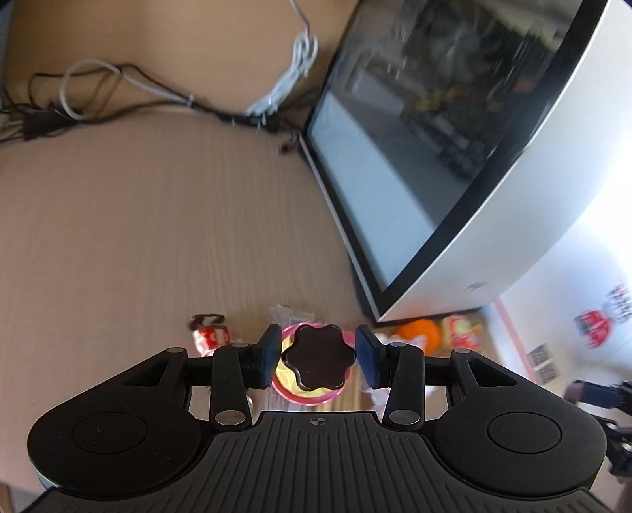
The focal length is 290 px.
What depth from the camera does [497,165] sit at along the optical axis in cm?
16.0

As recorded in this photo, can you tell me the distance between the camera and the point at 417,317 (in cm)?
31.1

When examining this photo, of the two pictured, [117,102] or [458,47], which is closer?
[458,47]

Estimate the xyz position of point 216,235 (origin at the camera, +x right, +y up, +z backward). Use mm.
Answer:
(-113, 25, -309)

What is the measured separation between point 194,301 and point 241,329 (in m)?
0.051

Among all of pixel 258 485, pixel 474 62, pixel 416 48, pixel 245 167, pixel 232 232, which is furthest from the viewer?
pixel 245 167

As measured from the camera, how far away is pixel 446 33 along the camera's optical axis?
0.185 metres

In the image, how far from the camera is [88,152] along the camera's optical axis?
0.313 m

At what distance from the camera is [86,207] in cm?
26.1

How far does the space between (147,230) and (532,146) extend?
35.0cm

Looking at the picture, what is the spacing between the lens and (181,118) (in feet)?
1.443

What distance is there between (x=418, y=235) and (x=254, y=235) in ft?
0.600

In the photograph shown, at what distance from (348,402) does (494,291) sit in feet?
0.756

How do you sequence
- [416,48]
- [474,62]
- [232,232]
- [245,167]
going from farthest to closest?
[245,167] → [232,232] → [416,48] → [474,62]

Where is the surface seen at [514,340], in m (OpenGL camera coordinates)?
(0.267, -0.112, -0.326)

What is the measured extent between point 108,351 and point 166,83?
0.426 m

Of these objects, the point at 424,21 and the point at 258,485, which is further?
the point at 424,21

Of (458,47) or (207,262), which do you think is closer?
(458,47)

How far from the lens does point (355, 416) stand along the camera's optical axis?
61 millimetres

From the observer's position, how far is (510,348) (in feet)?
1.079

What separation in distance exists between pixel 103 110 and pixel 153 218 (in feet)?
0.956

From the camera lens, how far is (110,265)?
0.769 feet

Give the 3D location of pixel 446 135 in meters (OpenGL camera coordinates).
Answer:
(0.101, 0.098, -0.204)
